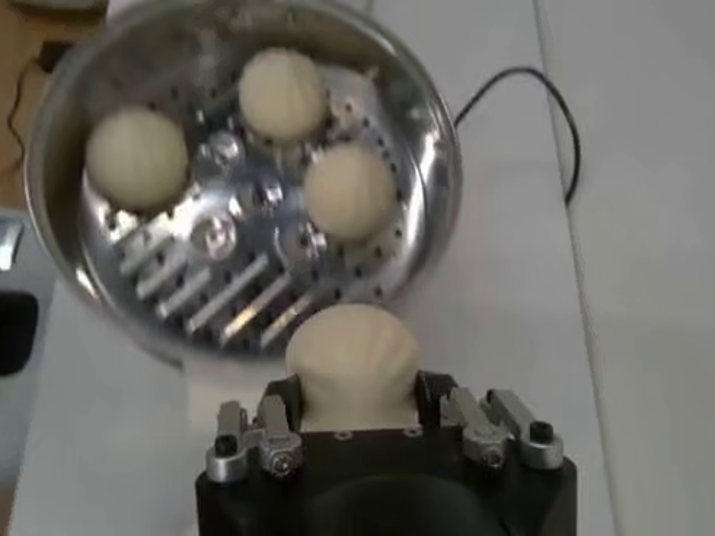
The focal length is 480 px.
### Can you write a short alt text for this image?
A robot gripper's wrist view of pale round buns and a shiny metal steamer pan with holes in it.

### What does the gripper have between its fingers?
It is holding a round, pale, bun-like object.

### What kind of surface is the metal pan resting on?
It is resting on a plain white or light grey tabletop.

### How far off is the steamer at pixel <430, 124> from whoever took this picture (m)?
0.369 metres.

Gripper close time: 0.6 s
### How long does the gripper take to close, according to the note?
0.6 s

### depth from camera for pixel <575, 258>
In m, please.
0.604 metres.

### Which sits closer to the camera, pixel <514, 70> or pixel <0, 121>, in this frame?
Pixel <514, 70>.

